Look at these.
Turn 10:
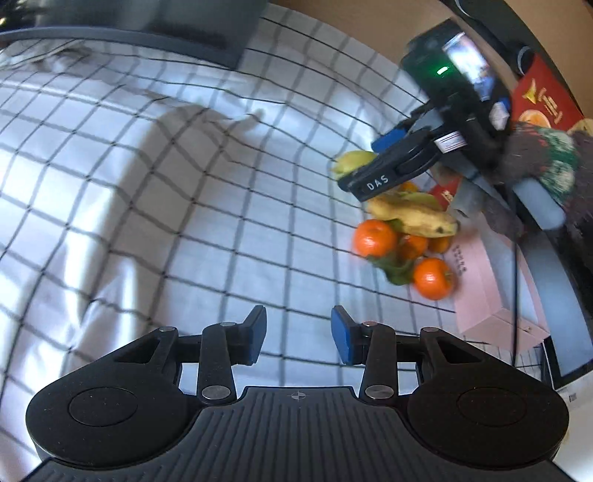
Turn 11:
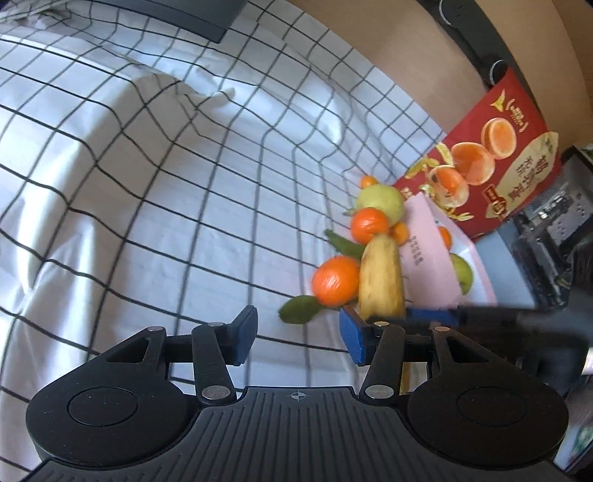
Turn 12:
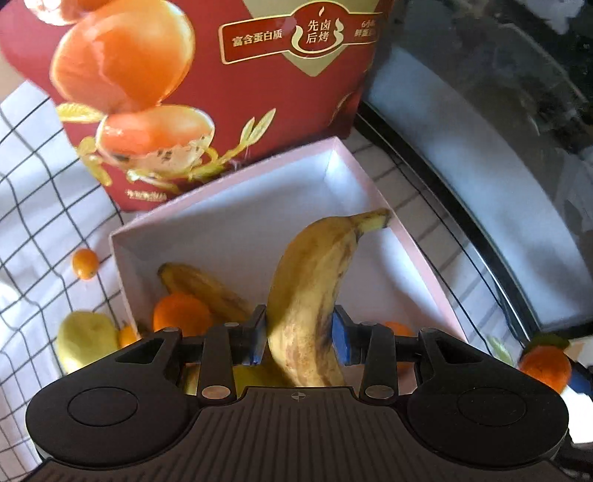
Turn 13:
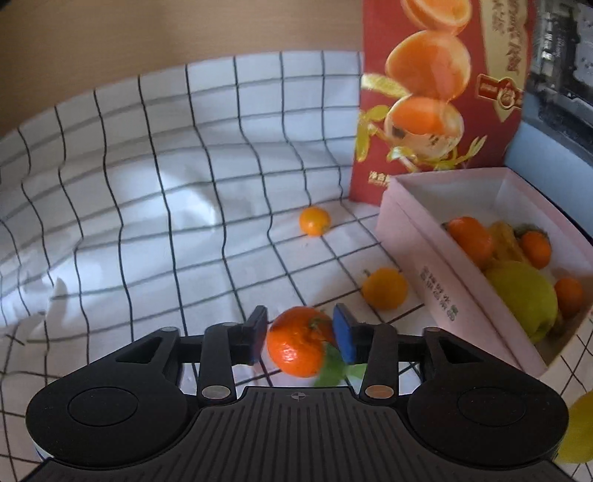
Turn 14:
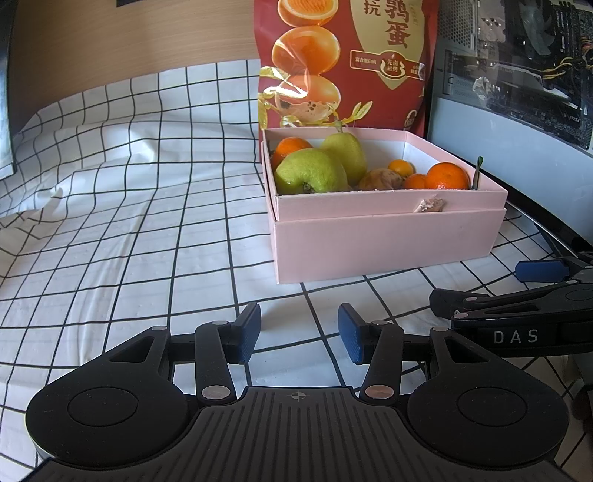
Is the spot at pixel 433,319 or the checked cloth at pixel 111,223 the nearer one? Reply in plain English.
The spot at pixel 433,319 is closest.

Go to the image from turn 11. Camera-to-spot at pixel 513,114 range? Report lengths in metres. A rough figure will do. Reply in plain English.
Looks like 0.32 m.

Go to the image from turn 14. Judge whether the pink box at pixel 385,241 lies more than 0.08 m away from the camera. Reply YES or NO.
YES.

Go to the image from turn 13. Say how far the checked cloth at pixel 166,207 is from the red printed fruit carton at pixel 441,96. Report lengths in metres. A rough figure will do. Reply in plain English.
Approximately 0.27 m.

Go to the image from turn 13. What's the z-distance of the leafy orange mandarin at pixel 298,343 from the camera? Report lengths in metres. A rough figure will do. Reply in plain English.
It's 0.15 m away.

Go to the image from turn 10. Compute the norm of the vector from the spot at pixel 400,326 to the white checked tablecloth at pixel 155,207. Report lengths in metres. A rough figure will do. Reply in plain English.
I get 0.24 m.

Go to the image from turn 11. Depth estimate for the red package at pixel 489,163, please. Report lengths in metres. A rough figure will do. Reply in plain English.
Roughly 0.37 m.

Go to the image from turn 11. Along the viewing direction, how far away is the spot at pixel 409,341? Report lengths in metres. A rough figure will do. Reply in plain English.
Roughly 0.09 m.

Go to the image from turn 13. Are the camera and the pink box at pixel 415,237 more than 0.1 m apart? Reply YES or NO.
YES.

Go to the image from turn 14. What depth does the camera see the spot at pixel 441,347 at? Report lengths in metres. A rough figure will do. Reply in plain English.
Approximately 0.08 m.

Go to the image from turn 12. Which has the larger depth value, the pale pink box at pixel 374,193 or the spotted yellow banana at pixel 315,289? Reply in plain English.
The pale pink box, I'd say.

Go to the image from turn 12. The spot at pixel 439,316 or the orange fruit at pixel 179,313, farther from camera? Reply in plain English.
The spot at pixel 439,316 is deeper.

